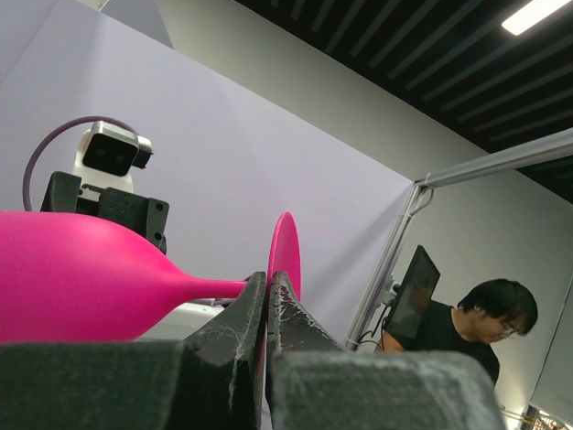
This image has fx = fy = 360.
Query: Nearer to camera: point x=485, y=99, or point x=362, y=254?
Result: Should be point x=362, y=254.
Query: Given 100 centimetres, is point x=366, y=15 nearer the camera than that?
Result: no
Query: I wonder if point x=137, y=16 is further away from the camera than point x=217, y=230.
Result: yes
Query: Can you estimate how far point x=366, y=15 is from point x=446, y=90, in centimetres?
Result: Roughly 70.2 centimetres in a straight line.
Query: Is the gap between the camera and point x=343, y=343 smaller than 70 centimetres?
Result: no
